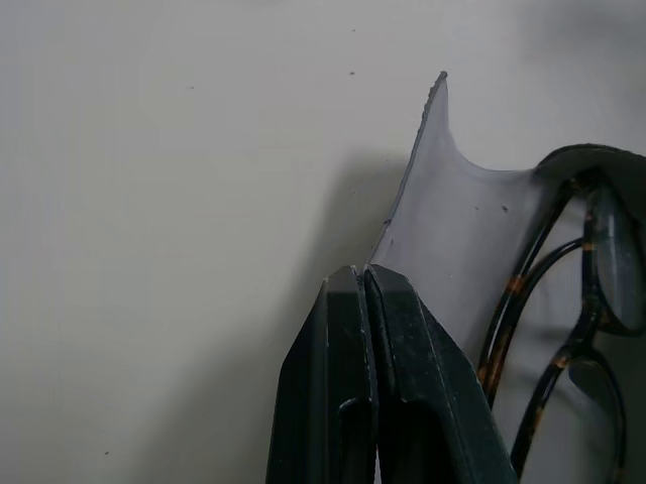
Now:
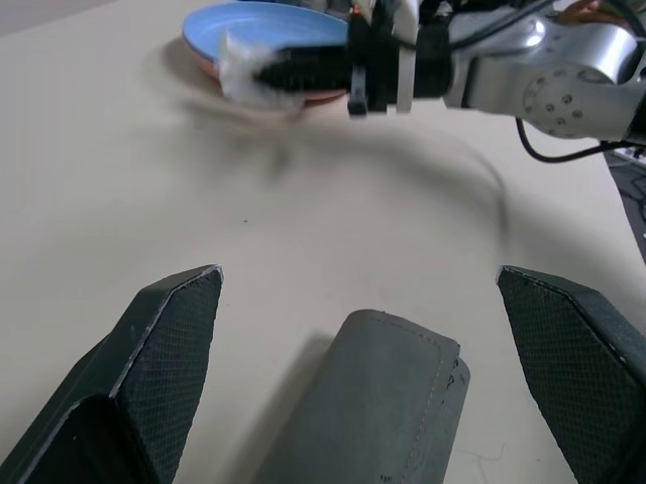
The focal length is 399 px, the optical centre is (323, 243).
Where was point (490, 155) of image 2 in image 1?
out of view
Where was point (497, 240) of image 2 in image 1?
out of view
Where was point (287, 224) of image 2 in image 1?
[398, 59]
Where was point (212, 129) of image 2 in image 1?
out of view
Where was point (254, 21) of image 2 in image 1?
out of view
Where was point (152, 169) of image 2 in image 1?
[205, 33]
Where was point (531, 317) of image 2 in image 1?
on the gripper
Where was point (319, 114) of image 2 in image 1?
out of view
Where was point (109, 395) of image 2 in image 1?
on the gripper
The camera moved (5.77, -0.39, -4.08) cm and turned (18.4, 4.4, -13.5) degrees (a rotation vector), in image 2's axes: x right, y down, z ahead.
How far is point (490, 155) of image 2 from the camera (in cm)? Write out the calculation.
In image 1: out of view, so can't triangulate
Depth by eye: about 37.0 cm
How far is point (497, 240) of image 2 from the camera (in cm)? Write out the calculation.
In image 1: out of view, so can't triangulate
Depth by eye: about 28.5 cm
